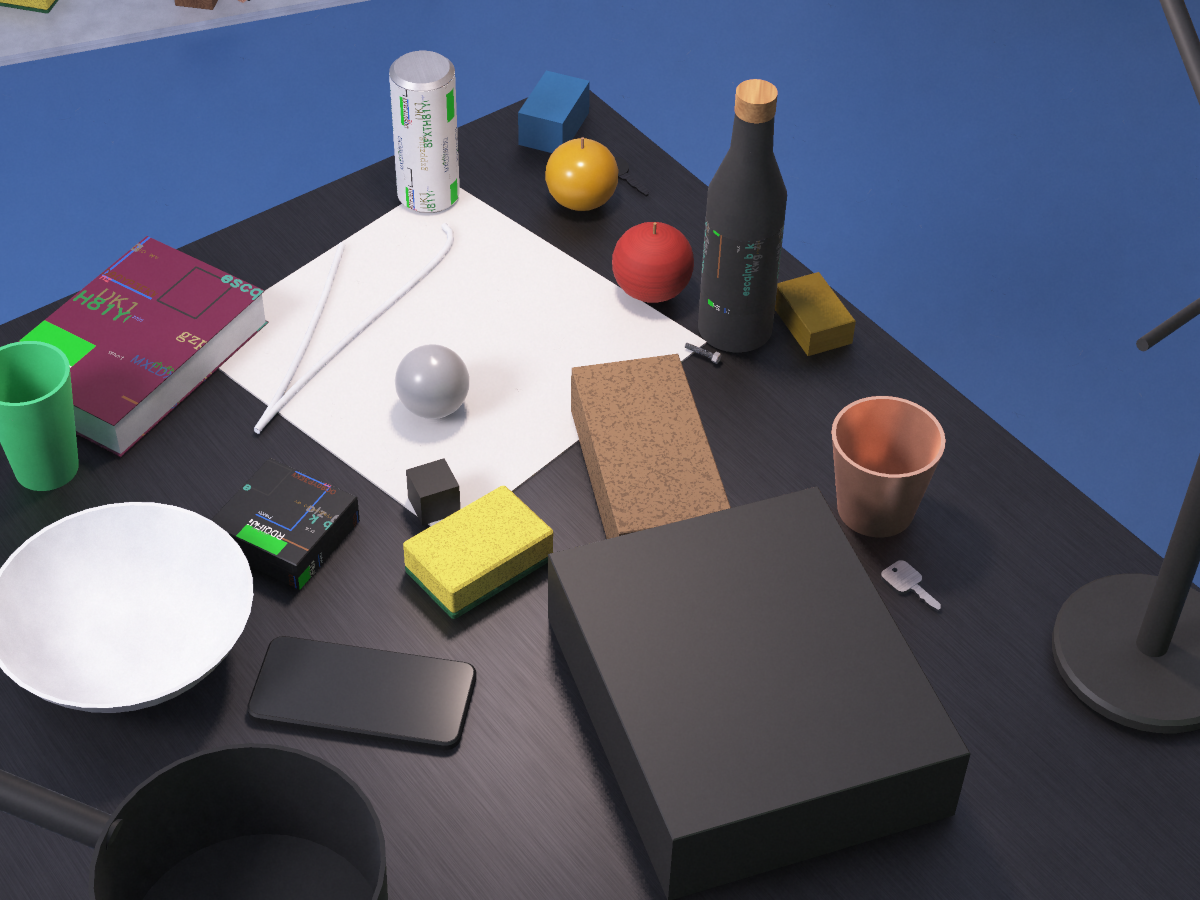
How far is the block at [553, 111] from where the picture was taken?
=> ~6 feet
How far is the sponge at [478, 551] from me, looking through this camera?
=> ~5 feet
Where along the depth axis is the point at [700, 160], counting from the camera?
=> ~9 feet
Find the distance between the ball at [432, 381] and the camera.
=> ~5 feet
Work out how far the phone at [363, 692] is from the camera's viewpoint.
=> ~4 feet
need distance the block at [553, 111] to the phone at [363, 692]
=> ~2 feet
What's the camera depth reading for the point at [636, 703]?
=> ~4 feet
